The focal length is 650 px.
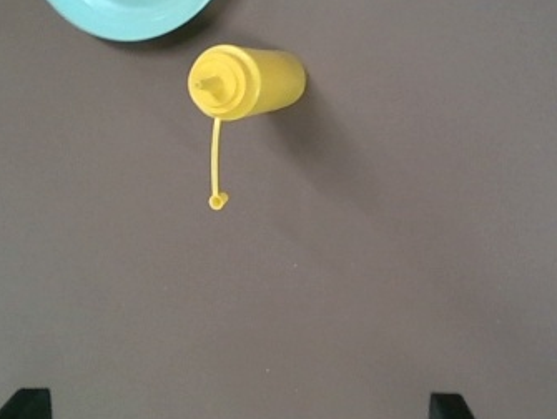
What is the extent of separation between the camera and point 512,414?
0.546 m

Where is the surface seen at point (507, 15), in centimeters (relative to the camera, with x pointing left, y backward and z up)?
(-17.4, -47.5, 14.7)

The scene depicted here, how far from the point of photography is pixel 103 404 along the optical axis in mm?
660

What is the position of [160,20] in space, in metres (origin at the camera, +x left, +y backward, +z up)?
(0.099, -0.534, 0.159)

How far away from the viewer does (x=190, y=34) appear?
54.7 cm

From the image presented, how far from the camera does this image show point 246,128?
0.552 metres

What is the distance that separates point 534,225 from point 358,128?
159 mm

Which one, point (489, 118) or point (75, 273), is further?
point (75, 273)

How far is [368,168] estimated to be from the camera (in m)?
0.530

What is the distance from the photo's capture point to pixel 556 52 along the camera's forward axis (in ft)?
1.551

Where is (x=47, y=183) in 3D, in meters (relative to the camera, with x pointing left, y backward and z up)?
(0.222, -0.619, 0.025)

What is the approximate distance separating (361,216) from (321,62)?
133 millimetres

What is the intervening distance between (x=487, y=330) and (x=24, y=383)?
469 millimetres

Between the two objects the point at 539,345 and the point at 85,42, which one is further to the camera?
the point at 85,42

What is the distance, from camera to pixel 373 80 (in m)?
0.513

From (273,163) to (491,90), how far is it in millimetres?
187

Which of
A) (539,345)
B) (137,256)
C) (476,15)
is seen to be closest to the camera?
(476,15)

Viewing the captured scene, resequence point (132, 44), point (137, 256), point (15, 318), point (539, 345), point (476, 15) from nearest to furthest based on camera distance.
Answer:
1. point (476, 15)
2. point (539, 345)
3. point (132, 44)
4. point (137, 256)
5. point (15, 318)

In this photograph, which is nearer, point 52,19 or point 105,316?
point 52,19

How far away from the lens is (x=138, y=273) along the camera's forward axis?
0.614 metres

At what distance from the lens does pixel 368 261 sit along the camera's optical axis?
1.799 ft

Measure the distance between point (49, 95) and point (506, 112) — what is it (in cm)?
40.6

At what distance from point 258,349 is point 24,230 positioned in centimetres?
26.0
